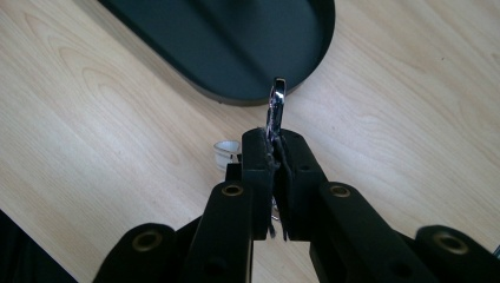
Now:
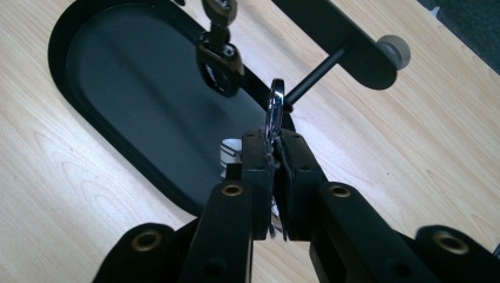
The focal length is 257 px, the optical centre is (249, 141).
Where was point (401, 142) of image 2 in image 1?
[460, 21]
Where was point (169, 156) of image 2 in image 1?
[181, 38]
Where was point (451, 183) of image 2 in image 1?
out of view
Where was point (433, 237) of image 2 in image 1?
on the gripper
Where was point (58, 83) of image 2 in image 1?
out of view
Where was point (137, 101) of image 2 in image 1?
out of view
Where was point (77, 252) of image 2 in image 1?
[82, 147]
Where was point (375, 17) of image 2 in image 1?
out of view
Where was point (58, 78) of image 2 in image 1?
out of view
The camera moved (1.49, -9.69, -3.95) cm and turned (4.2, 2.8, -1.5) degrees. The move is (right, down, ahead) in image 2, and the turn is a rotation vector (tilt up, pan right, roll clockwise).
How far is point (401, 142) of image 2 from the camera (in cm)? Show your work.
Match in image 1: (460, 21)
Lens distortion: small
Without the rotation = (460, 21) rotated by (-4.2, -2.8, 1.5) degrees = (437, 52)
Parallax in y = 52 - 142 = -90 px
Pixels from centre = 52 - 141 = -89 px
Depth = (focal length * move down - pixels from centre * move ahead) / parallax = (257 * (-9.69) - (-89) * (-3.95)) / (-90) = (-2490.33 - 351.55) / (-90) = -2841.88 / (-90) = 31.6 cm
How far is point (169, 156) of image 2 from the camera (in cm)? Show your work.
Match in image 1: (181, 38)
Lens distortion: small
Without the rotation = (181, 38) rotated by (-4.2, -2.8, 1.5) degrees = (172, 56)
Parallax in y = 56 - 156 = -100 px
Pixels from centre = 56 - 141 = -85 px
Depth = (focal length * move down - pixels from centre * move ahead) / parallax = (257 * (-9.69) - (-85) * (-3.95)) / (-100) = (-2490.33 - 335.75) / (-100) = -2826.08 / (-100) = 28.3 cm
